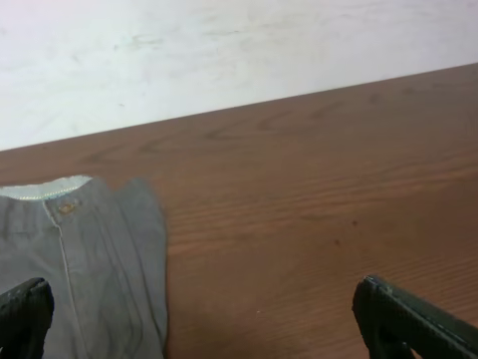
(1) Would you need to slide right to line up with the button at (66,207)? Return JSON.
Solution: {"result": false}
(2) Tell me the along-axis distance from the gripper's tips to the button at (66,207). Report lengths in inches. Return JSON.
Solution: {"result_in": 8.2}
